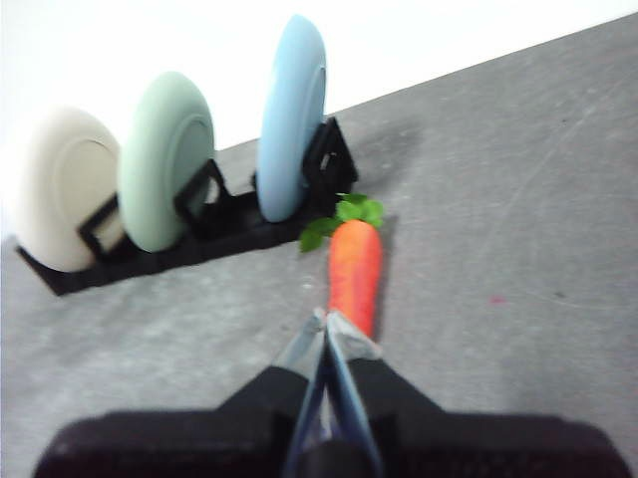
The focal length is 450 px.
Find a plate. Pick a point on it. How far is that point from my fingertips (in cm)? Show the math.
Where the fingertips would meet: at (326, 324), depth ≈ 13.4 cm
Plate: at (293, 114), depth ≈ 37.0 cm
Ahead = object depth - fingertip depth = 37.0 - 13.4 = 23.6 cm
Right of the fingertips ≈ -2.7 cm
Down from the fingertips ≈ -12.8 cm
Straight-line distance = sqrt(ahead^2 + right^2 + down^2) = sqrt(23.6^2 + (-2.7)^2 + (-12.8)^2) = 27.0 cm
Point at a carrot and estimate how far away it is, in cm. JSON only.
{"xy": [355, 243], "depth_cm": 34.9}
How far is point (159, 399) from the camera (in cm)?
33.9
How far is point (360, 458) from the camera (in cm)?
8.0
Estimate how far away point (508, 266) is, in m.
0.316
